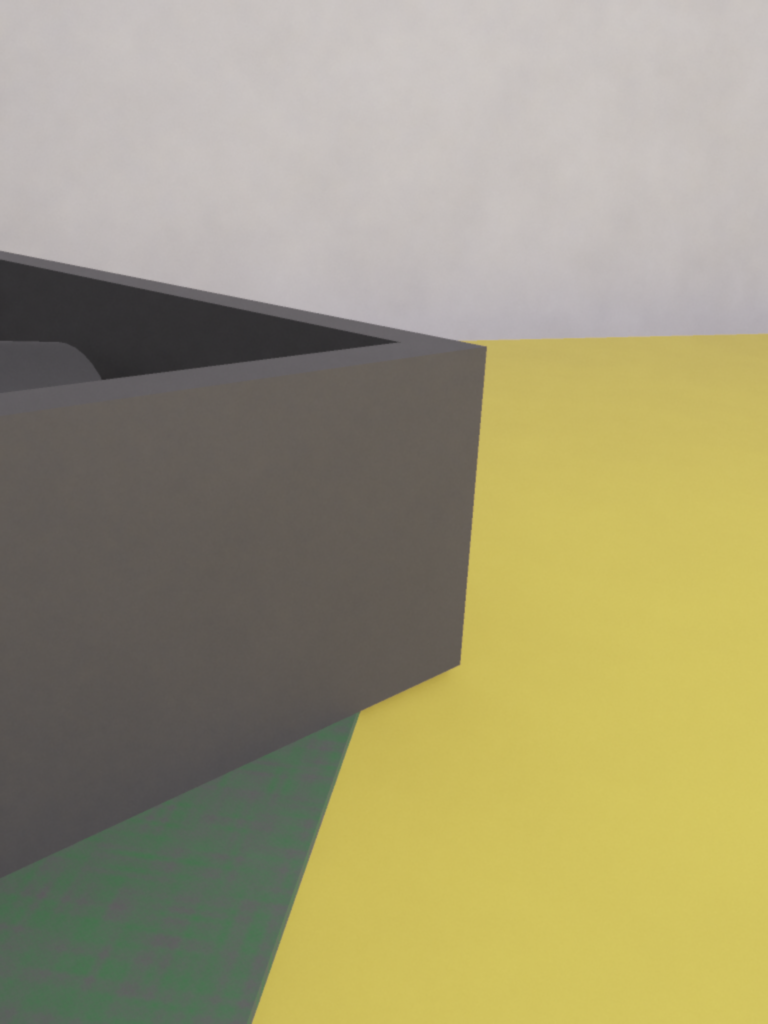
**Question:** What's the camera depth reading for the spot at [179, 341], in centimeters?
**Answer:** 28.5

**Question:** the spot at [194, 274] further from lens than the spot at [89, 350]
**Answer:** Yes.

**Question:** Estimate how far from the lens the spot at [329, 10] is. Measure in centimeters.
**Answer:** 69.4

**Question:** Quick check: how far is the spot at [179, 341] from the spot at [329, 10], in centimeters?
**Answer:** 49.1

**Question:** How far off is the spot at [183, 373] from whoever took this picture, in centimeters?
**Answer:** 19.0

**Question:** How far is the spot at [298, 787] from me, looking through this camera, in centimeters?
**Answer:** 20.5

